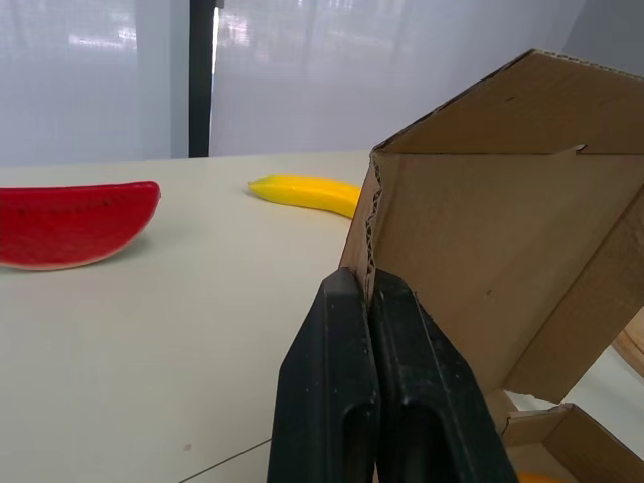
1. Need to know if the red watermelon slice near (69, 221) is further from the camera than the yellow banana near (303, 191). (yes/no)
no
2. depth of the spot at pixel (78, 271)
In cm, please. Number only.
31
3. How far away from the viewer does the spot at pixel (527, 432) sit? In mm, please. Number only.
239
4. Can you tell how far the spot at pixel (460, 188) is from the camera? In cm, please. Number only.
12
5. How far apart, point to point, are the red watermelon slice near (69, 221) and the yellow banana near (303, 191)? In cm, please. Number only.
24
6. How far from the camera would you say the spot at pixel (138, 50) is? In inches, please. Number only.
23
